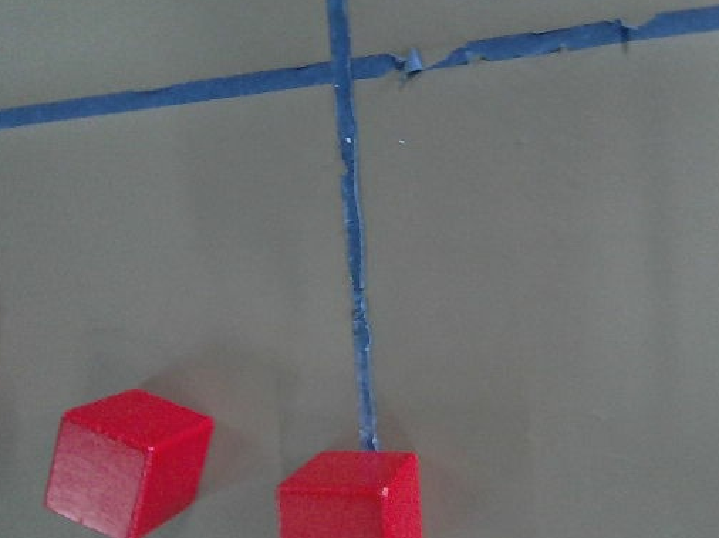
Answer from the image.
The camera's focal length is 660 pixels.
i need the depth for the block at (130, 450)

28.6 cm

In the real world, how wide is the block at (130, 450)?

6.7 cm

